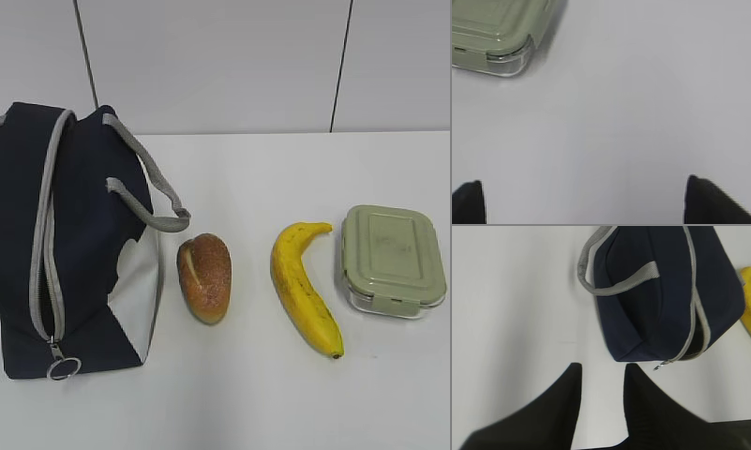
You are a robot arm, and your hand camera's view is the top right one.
(1) Need depth of the point at (487, 1) from the camera.
Solution: About 40.5 cm from the camera.
(2) So how far away from us is the lunch box located at (490, 4) in this picture?
Solution: The lunch box located at (490, 4) sits about 40.3 cm away.
(3) Check whether the point at (583, 180) lies at a greater depth than the point at (606, 72).
Solution: no
(4) How far away from the viewer does the point at (452, 120) sit?
Solution: Roughly 40.2 cm from the viewpoint.
